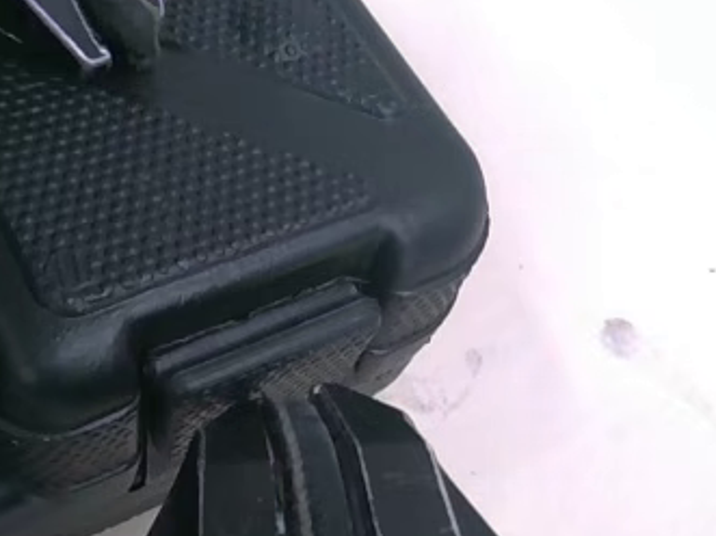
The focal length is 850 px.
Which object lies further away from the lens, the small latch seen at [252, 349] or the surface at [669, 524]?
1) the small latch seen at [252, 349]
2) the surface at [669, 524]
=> 2
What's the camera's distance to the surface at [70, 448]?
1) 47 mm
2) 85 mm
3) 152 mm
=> 2
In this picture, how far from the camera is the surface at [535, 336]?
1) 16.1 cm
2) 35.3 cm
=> 1
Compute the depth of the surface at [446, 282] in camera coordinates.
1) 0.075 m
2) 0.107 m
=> 2
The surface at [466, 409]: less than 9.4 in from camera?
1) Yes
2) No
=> 1
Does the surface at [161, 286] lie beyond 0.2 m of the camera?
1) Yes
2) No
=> 2
